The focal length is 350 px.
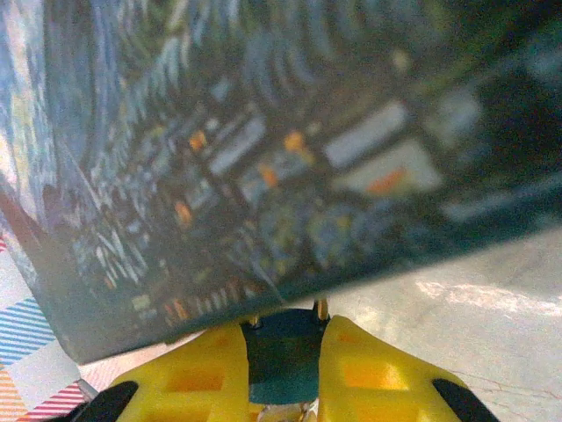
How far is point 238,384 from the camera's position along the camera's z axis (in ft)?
0.20

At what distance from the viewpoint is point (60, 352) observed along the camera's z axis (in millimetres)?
599

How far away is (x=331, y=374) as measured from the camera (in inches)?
2.54

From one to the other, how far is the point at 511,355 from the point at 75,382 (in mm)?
724

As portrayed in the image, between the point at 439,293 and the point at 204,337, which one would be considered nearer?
the point at 204,337

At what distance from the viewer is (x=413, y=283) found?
11.1cm

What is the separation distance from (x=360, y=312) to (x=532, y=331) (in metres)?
0.05

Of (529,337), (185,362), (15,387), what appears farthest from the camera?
(15,387)

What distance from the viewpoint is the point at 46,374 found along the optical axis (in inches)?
22.96

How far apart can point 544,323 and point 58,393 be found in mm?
736

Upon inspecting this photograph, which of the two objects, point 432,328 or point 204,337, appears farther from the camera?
point 432,328

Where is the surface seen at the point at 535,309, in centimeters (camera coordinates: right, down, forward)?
(6.8, 2.6, 9.0)

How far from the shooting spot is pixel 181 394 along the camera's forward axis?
2.34 inches

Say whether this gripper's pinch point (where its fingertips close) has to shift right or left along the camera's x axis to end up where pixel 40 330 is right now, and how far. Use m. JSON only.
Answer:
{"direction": "left", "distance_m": 0.402}

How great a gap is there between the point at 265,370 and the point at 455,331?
0.06 m

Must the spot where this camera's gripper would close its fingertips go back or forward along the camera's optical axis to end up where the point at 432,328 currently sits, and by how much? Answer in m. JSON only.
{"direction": "forward", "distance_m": 0.019}

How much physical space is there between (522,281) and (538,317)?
11 millimetres

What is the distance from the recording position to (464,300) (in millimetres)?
102

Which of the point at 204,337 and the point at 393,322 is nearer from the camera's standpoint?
the point at 204,337

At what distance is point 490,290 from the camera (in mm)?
96

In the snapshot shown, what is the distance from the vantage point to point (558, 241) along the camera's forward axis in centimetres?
8.1

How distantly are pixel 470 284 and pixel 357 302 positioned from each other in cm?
4.1

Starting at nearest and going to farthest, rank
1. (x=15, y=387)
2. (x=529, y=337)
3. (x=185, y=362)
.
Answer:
(x=185, y=362) < (x=529, y=337) < (x=15, y=387)

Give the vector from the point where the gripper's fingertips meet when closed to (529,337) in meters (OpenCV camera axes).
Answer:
(0.068, -0.001, 0.001)

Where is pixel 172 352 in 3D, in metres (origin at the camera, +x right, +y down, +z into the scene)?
(-0.023, 0.030, 0.075)

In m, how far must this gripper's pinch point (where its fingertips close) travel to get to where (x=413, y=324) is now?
0.05

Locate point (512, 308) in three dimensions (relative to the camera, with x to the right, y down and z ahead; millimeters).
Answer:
(65, 26, 94)
